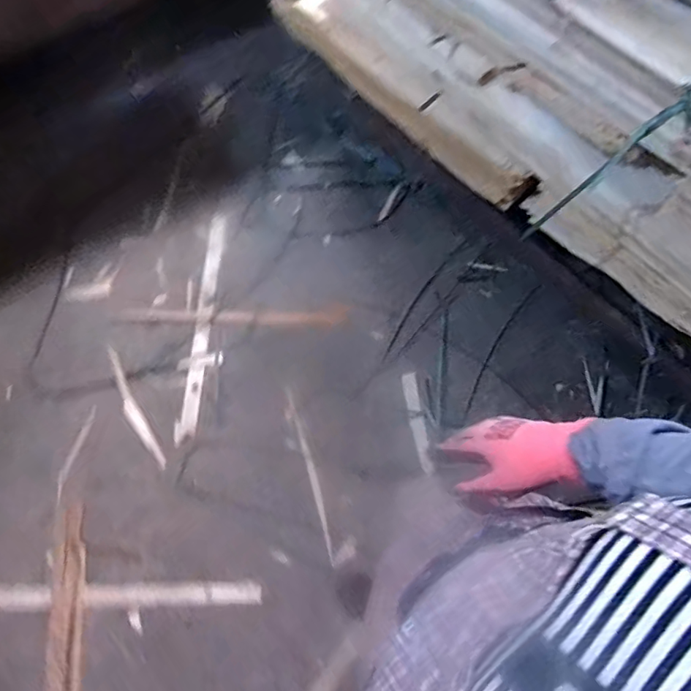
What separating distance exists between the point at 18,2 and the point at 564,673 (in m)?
1.802

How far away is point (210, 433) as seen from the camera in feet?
4.302

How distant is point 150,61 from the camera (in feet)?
5.033

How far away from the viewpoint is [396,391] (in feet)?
4.416

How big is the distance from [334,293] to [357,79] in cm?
53.3

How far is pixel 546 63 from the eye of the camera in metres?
0.794

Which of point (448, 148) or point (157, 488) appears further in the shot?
point (157, 488)

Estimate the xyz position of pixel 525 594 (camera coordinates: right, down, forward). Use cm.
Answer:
(10.3, 14.2, 30.2)

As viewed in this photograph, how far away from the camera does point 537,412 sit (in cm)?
137.8

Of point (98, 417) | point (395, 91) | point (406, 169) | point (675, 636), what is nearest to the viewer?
point (675, 636)

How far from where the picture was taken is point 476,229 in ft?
4.733

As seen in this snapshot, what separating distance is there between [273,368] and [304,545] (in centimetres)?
44.1

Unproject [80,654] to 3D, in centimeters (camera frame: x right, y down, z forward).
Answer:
(-59.0, 68.6, 116.8)

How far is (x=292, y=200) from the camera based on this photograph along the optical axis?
144.0 cm

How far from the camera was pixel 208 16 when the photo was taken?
1521 mm

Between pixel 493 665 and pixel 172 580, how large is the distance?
3.750 feet

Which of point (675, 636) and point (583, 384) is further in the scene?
point (583, 384)

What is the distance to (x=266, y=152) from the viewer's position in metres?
1.520

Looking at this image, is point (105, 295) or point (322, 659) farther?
point (105, 295)

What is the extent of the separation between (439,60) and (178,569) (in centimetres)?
120.9

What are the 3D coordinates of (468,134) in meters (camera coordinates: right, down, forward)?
(0.234, -0.403, 1.011)

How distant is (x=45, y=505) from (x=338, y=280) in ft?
3.046

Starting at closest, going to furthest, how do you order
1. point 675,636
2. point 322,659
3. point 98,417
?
point 675,636, point 322,659, point 98,417
